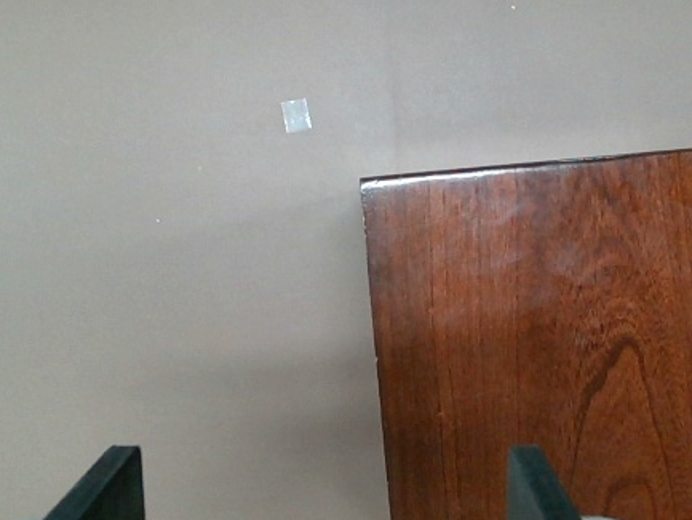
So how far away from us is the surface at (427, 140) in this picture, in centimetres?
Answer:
58.2 cm
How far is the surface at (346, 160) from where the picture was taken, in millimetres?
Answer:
586 mm
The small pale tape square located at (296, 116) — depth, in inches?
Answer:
23.0 in
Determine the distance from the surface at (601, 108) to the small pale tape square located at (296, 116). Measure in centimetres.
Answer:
29.0 cm
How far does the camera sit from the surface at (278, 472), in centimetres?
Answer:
61.2 cm
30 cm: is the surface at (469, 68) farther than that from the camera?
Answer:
Yep
